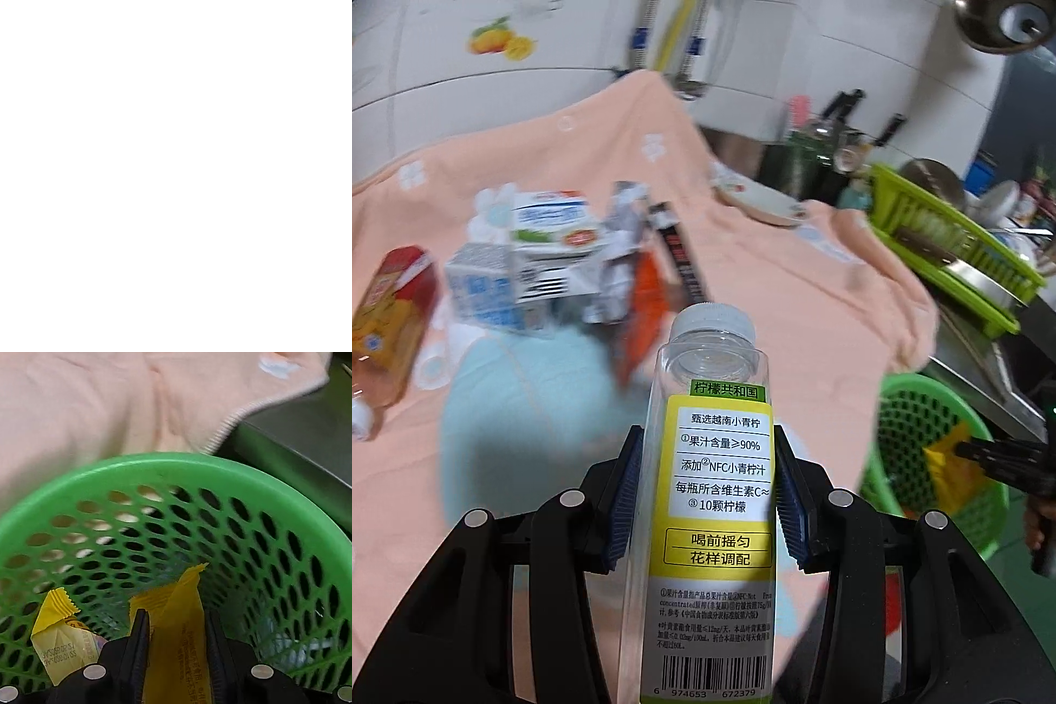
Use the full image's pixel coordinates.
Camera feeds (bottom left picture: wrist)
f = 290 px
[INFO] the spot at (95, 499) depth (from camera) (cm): 21.0
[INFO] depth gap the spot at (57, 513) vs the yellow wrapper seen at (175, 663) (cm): 9.7
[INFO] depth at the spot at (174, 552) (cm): 26.6
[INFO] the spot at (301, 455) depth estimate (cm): 15.9
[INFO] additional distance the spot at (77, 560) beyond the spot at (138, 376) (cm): 3.9
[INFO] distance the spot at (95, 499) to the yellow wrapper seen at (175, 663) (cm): 14.4
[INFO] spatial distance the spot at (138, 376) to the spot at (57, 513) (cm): 12.0
